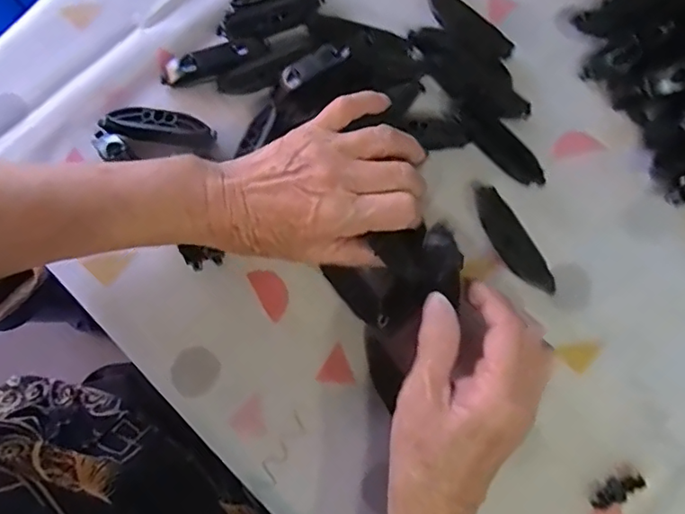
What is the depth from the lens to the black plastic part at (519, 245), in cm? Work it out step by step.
Edge pixels: (474, 184), (548, 295)
Actual size across the line of sight ≈ 9.1 cm
Apparent size = √((548 − 474)² + (295 − 184)²) = 133 px
Focal length ≈ 550 px
Distance from the camera = focal length × actual size / apparent size = 550 × 9.1 / 133 = 37.6 cm
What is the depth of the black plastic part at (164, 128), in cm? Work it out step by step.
Edge pixels: (99, 120), (216, 137)
Actual size across the line of sight ≈ 8.5 cm
Apparent size = √((216 − 99)² + (137 − 120)²) = 118 px
Distance from the camera = focal length × actual size / apparent size = 550 × 8.5 / 118 = 39.6 cm
